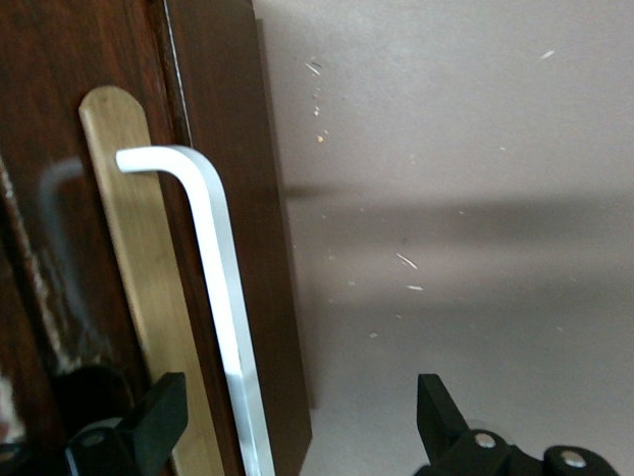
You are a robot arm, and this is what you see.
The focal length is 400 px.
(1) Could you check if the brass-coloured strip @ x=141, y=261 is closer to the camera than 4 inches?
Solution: No.
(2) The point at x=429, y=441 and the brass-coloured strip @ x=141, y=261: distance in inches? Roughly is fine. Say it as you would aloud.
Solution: Five inches.
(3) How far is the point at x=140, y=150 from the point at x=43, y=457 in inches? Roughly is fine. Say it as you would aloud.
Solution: Four inches.
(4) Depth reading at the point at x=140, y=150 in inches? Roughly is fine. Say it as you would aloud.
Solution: Five inches.
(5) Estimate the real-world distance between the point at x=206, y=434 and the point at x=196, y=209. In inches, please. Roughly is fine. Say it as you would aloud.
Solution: Four inches.
